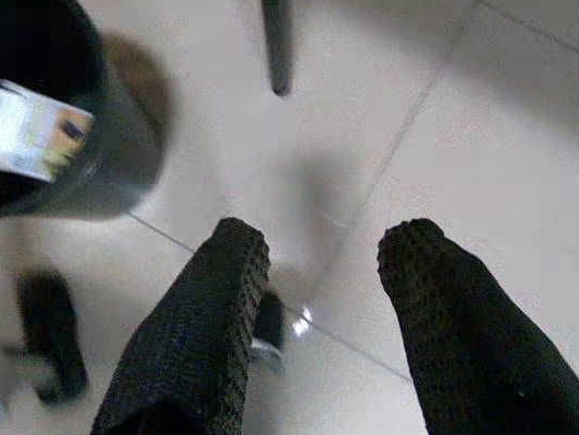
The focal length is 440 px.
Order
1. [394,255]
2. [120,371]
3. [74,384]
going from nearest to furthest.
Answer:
[120,371], [394,255], [74,384]

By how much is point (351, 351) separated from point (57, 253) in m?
0.44

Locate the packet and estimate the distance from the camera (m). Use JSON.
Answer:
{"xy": [26, 130], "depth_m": 0.557}

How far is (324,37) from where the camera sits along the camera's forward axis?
65.5 cm

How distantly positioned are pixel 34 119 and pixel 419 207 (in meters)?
0.53

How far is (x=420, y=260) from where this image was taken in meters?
0.08

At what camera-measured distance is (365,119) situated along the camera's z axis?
64.6cm

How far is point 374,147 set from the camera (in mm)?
643

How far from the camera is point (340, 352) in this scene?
618 millimetres

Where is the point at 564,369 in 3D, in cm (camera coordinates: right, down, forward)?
(3.9, 2.2, 6.3)

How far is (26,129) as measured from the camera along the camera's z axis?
1.830 ft

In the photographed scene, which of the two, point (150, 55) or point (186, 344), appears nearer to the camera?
point (186, 344)

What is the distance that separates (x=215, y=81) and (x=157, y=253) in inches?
10.51

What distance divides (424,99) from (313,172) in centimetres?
19.8

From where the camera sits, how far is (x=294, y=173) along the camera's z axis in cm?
64.4

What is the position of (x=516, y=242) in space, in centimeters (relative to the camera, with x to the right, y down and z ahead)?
(32.2, 3.6, 62.6)

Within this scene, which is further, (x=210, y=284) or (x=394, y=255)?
(x=394, y=255)

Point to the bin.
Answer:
(126, 163)

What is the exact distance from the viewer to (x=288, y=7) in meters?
0.50
